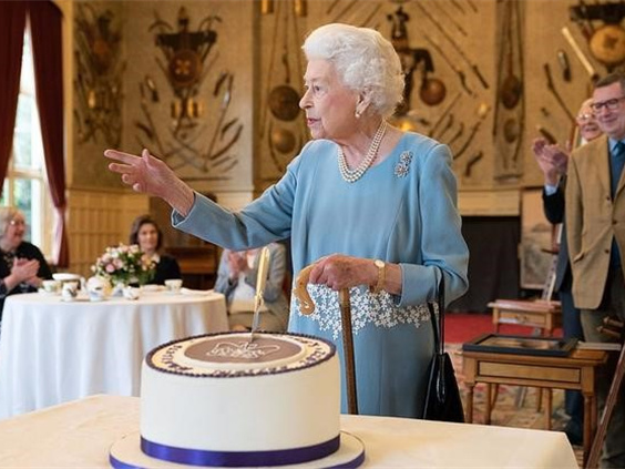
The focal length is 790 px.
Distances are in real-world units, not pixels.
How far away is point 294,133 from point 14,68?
4429 mm

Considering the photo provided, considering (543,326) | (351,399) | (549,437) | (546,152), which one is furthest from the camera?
(543,326)

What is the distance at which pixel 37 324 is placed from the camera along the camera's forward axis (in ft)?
14.4

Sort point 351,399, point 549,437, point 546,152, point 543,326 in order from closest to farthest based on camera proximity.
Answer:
1. point 549,437
2. point 351,399
3. point 546,152
4. point 543,326

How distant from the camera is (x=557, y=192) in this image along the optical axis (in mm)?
4262

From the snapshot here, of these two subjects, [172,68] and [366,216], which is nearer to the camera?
[366,216]

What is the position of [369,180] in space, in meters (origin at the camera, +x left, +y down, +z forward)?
(-0.13, -0.12, 1.81)

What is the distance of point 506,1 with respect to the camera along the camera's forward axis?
11.6 metres

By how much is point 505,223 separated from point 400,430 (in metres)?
10.5

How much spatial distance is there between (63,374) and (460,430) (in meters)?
3.49

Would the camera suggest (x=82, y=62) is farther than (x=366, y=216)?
Yes

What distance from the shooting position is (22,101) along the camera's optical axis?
10596 millimetres

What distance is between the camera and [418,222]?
1.76 meters

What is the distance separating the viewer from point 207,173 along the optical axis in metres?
12.8

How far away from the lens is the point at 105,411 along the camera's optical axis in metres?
1.37

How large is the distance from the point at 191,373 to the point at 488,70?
11.6 metres

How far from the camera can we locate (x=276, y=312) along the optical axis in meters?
5.78

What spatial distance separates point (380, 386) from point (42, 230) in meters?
10.1

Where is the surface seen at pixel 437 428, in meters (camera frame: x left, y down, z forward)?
(-0.20, 0.32, 1.28)

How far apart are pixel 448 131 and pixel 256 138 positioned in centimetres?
302

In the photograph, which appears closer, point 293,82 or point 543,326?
point 543,326

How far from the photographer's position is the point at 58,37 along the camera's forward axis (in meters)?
11.0

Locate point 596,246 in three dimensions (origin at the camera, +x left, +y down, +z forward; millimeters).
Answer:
(-1287, 55, 3554)
